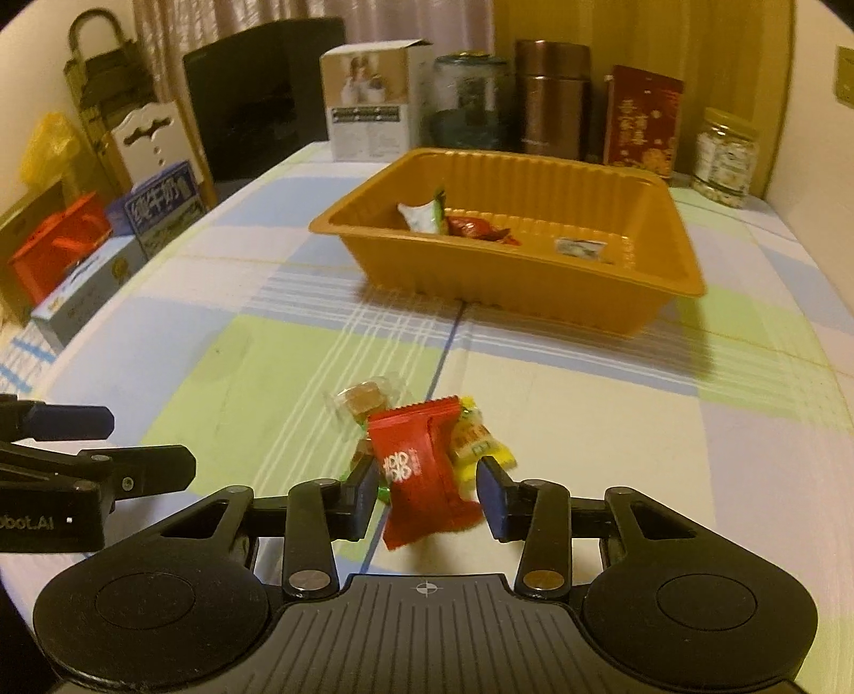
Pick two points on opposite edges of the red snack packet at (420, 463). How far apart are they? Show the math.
Physical size ≈ 6.1 cm
Edge pixels: (409, 405), (434, 533)
Size in the image = sqrt((434 - 409)^2 + (533 - 405)^2) = 130 px
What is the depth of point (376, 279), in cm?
31.0
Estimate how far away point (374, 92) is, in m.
0.456
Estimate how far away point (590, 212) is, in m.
0.358
